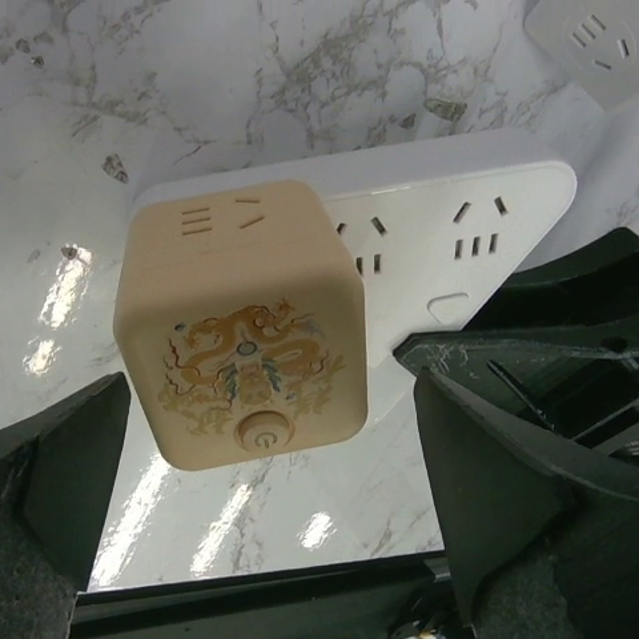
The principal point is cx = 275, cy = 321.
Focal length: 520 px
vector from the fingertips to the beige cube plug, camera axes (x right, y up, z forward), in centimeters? (-0.6, 1.9, -3.6)
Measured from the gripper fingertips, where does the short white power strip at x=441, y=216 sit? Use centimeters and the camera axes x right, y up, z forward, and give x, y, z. (5.5, 5.3, 1.9)
